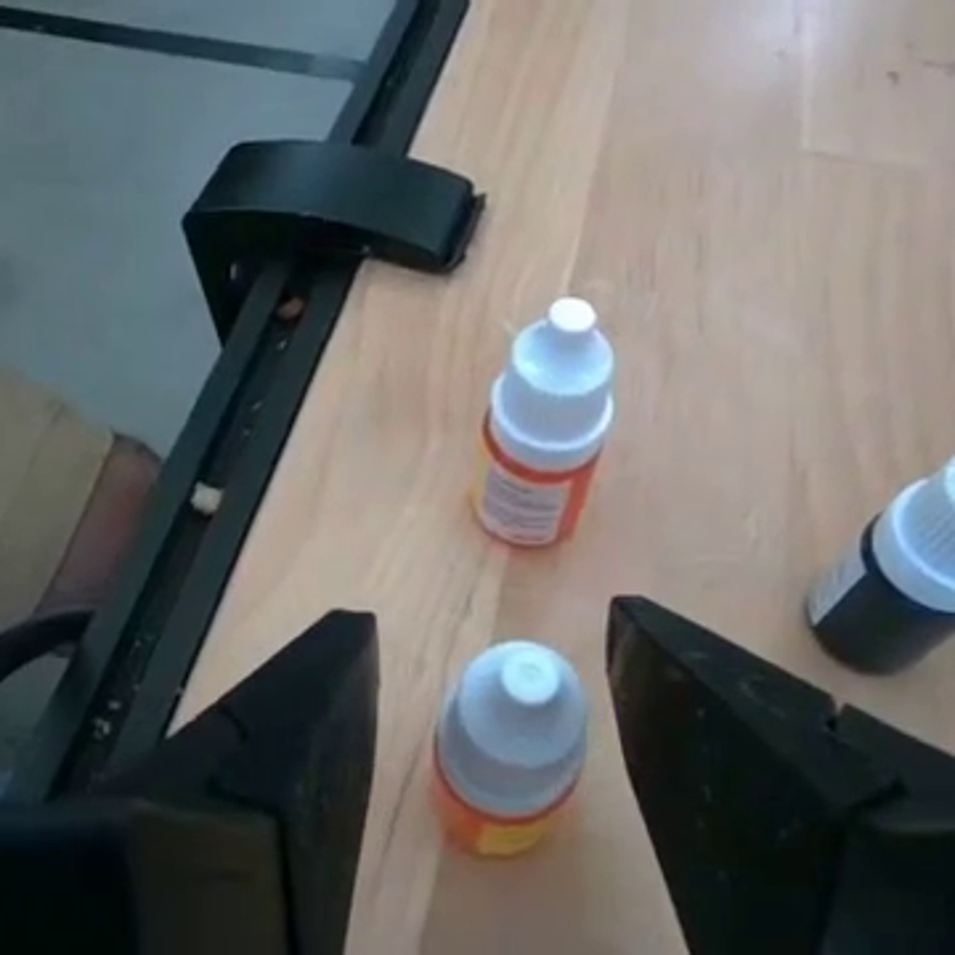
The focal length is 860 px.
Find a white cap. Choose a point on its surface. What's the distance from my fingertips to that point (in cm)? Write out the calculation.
Where the fingertips would meet: pixel (496, 627), depth: about 10.9 cm
White cap: pixel (510, 725), depth: about 9.3 cm
Ahead = object depth - fingertip depth = 9.3 - 10.9 = -1.6 cm
Right of the fingertips: about 0.0 cm
Down from the fingertips: about 0.8 cm
Straight-line distance = sqrt(ahead^2 + right^2 + down^2) = sqrt((-1.6)^2 + 0.0^2 + 0.8^2) = 1.8 cm
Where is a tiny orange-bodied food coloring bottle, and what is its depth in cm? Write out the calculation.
Location: (553, 401)
Opposite edges: (492, 404), (603, 440)
Span in the image = sqrt((603 - 492)^2 + (440 - 404)^2) = 117 px
Real span: about 1.7 cm
Distance from the camera = focal length * real span / span in the image = 860 * 1.7 / 117 = 12.5 cm
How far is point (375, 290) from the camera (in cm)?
18.0
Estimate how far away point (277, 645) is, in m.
0.137
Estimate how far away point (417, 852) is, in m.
0.121
